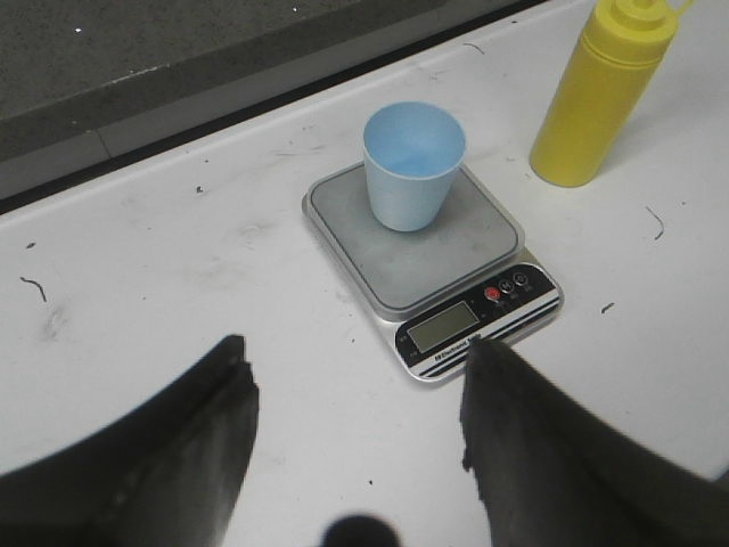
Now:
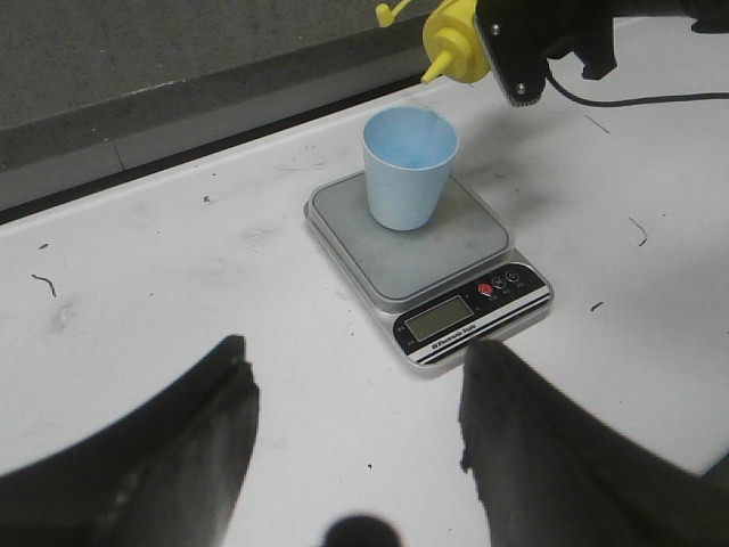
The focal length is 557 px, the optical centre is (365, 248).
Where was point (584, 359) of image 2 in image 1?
[593, 367]
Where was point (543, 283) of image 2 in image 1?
[553, 285]
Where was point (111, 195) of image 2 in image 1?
[98, 186]
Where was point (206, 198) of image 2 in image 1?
[199, 189]
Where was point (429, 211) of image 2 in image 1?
[434, 211]
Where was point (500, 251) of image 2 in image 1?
[509, 252]
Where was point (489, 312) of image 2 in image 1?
[495, 319]
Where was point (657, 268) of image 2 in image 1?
[673, 264]
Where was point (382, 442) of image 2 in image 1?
[383, 459]
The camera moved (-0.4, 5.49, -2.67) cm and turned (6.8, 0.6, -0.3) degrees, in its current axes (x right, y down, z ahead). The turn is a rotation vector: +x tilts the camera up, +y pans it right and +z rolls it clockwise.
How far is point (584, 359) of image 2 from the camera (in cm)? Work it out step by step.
In image 1: (593, 367)
Lens distortion: small
Corrected for the turn = (593, 367) rotated by (-6.8, -0.6, 0.3) degrees = (593, 439)
Parallax in y = 439 − 359 = 80 px
Pixels from centre = 439 − 248 = 191 px
Depth = (focal length × move down − pixels from centre × move ahead) / parallax = (557 × 5.49 − 191 × (-2.67)) / 80 = (3057.93 − (-509.97)) / 80 = 3567.9 / 80 = 44.6 cm
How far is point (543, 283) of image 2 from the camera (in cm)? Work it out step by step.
In image 1: (553, 285)
Lens distortion: small
Corrected for the turn = (553, 285) rotated by (-6.8, -0.6, 0.3) degrees = (549, 353)
Parallax in y = 353 − 283 = 70 px
Pixels from centre = 353 − 248 = 105 px
Depth = (focal length × move down − pixels from centre × move ahead) / parallax = (557 × 5.49 − 105 × (-2.67)) / 70 = (3057.93 − (-280.35)) / 70 = 3338.28 / 70 = 47.7 cm
